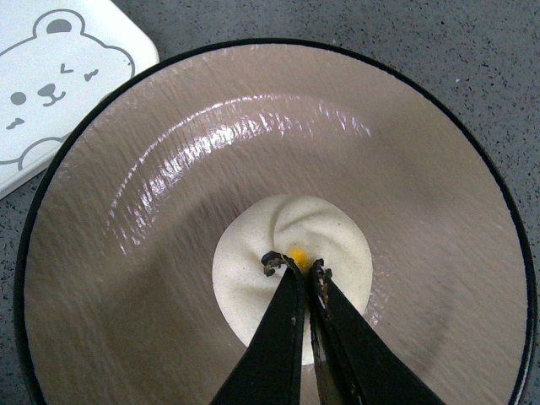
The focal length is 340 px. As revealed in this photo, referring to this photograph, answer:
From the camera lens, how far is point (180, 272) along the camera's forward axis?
15.7 centimetres

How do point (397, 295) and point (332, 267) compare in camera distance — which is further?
point (397, 295)

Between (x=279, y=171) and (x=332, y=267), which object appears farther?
(x=279, y=171)

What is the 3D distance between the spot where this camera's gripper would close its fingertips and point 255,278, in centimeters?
1.3

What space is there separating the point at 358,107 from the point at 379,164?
0.104 feet

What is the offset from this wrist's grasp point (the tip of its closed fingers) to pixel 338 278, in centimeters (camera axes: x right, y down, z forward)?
(1.2, 0.0, 0.0)

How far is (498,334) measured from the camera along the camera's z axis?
13.6 centimetres

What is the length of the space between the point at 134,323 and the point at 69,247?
4.2 cm

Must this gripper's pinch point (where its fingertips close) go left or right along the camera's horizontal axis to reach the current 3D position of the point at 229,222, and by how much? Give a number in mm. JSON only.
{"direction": "left", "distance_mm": 29}

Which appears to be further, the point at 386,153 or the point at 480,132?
the point at 480,132

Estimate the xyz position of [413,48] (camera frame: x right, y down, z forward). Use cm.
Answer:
(10.3, -11.5, 24.1)

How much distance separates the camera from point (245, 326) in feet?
0.332

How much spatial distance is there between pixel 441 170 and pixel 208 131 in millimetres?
117

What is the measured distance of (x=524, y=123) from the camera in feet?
0.735

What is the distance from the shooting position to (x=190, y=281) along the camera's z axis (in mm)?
156

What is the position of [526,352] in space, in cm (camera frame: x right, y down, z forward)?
(10.1, 5.7, 13.1)

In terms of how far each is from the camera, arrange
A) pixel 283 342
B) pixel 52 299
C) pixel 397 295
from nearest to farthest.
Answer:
pixel 283 342 → pixel 52 299 → pixel 397 295

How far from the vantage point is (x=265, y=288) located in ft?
0.331

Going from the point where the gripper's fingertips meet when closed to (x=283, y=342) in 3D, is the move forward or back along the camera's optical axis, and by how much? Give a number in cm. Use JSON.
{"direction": "back", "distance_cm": 3.4}

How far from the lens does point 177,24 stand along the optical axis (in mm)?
240

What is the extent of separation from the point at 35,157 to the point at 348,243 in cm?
19.6

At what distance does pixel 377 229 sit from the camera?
0.556 feet

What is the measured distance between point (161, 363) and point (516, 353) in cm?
14.3

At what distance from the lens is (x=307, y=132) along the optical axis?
0.179 metres

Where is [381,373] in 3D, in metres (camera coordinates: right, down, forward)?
(0.021, 0.030, 0.061)

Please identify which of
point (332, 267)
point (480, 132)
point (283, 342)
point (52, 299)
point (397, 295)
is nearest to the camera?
point (283, 342)

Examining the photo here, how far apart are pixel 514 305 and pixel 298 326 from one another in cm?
11.7
